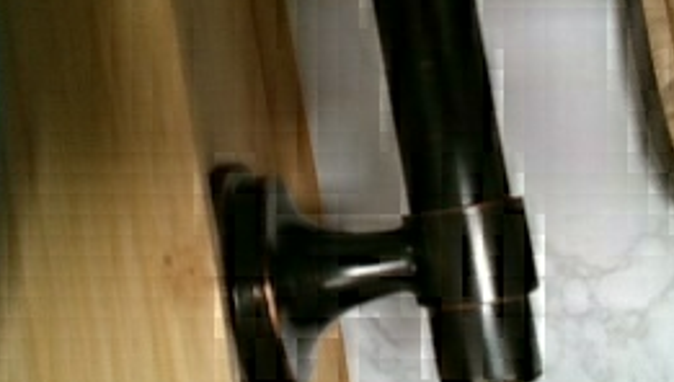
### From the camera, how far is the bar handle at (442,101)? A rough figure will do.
approximately 0.15 m

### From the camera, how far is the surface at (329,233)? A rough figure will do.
approximately 0.16 m

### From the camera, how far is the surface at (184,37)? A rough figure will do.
approximately 0.12 m

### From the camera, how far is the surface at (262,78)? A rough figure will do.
approximately 0.20 m

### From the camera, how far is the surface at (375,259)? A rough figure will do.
approximately 0.16 m

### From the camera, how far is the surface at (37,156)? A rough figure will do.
approximately 0.12 m

